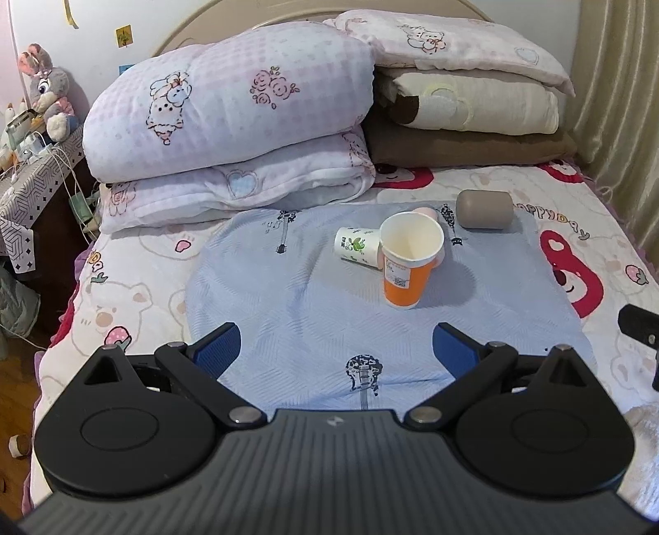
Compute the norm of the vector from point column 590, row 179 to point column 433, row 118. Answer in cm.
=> roughly 57.9 centimetres
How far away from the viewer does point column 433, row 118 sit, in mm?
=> Roughly 624 millimetres from the viewpoint.
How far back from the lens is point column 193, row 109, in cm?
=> Point column 193, row 109 sits about 47.5 centimetres away.
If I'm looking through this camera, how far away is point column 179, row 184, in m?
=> About 0.575 metres from the camera.
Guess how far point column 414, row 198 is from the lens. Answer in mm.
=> It's roughly 666 millimetres from the lens.
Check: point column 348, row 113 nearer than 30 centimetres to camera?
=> no
